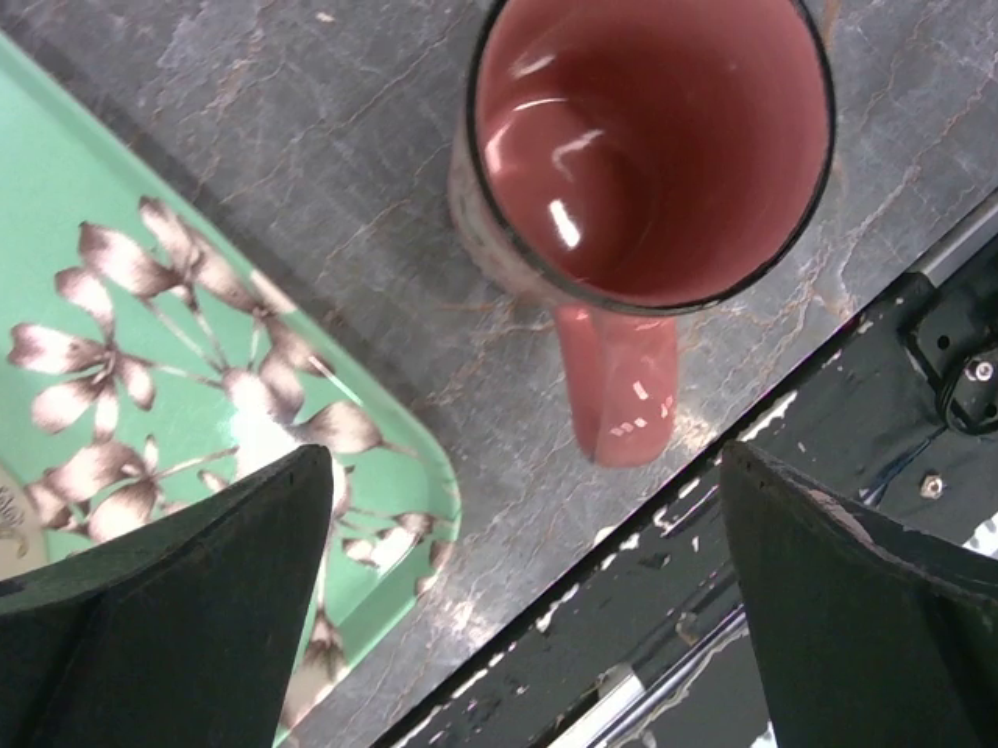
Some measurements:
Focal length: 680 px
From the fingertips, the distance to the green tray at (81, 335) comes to 19cm.
